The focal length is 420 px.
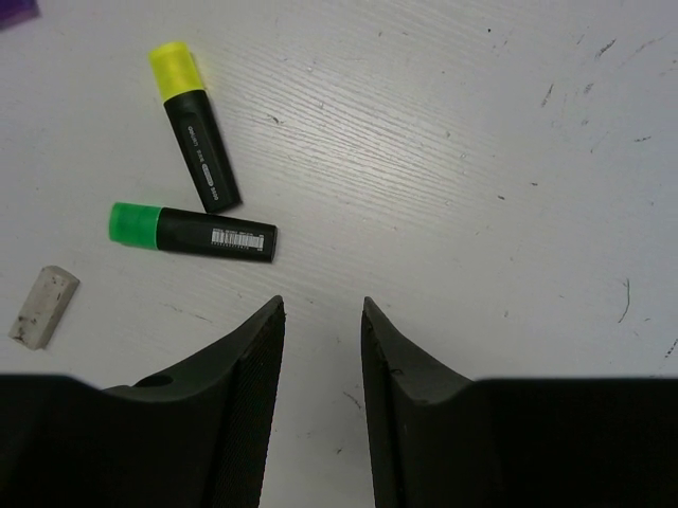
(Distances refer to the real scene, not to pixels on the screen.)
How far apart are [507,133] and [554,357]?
5.71 inches

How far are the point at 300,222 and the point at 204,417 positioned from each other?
0.695 feet

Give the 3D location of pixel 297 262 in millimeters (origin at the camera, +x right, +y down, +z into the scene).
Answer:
(-27, 2, 270)

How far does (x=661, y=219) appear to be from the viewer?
25.5 centimetres

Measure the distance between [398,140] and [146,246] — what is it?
0.570 feet

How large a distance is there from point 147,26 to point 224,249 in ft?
0.504

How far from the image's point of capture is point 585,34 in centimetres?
25.1

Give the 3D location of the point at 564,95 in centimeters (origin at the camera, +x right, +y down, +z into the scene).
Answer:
(13.9, -10.2, 25.4)

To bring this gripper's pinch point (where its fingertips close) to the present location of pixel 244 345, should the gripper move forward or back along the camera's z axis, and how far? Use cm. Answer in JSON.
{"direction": "back", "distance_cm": 5.0}

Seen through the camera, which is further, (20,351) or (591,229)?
(20,351)

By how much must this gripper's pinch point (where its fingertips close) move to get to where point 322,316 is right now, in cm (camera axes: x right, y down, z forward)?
(-0.5, 2.0, 12.1)

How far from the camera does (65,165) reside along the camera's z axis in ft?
0.900

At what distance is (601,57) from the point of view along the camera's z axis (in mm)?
251

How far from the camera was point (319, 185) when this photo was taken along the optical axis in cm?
26.6

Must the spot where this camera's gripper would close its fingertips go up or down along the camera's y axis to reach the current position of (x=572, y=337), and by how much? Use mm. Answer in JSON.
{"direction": "down", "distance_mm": 32}

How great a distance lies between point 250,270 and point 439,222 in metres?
0.125

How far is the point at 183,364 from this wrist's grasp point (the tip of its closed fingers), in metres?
0.067

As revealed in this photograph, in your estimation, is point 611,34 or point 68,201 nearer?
point 611,34

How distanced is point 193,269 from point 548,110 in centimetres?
24.7

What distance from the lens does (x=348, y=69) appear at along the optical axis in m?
0.260

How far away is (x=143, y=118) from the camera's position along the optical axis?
10.61 inches

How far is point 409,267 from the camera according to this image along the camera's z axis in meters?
0.266

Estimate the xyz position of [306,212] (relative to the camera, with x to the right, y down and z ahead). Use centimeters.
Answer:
(-2.1, -3.1, 26.7)

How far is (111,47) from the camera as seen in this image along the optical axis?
268 mm

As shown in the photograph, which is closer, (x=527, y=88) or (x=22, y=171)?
(x=527, y=88)
